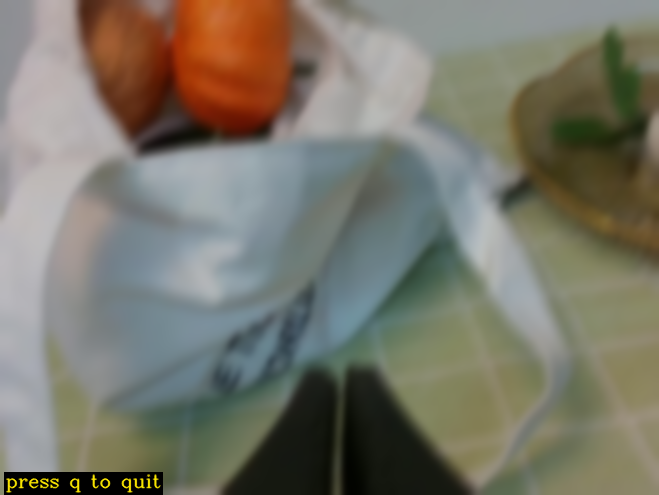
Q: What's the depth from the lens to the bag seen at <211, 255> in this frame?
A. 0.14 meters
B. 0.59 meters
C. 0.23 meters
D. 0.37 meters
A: C
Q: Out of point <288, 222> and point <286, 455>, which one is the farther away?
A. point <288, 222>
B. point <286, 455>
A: A
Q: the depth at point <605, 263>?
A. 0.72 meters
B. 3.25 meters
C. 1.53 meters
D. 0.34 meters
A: D
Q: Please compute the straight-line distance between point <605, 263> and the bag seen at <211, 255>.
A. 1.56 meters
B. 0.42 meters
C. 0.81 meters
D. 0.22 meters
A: D
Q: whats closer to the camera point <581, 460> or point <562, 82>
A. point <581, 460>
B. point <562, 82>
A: A
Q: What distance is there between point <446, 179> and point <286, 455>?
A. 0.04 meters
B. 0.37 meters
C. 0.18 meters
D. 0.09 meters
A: C
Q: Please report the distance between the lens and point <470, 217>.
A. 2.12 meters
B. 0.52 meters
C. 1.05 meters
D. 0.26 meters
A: D
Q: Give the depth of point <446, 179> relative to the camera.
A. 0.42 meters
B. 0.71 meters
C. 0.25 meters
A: C
